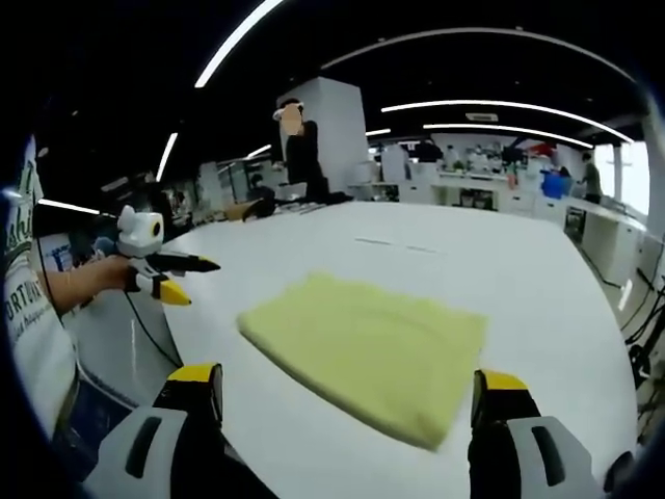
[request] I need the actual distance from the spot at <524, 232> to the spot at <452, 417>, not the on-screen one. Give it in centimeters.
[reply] 67.7 cm.
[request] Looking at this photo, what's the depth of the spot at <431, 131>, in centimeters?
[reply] 459.2 cm.
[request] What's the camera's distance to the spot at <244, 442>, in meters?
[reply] 0.164 m.
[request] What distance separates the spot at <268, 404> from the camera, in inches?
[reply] 8.3 in.
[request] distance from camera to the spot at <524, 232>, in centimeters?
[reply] 54.8 cm.
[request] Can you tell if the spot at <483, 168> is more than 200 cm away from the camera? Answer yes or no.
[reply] Yes.
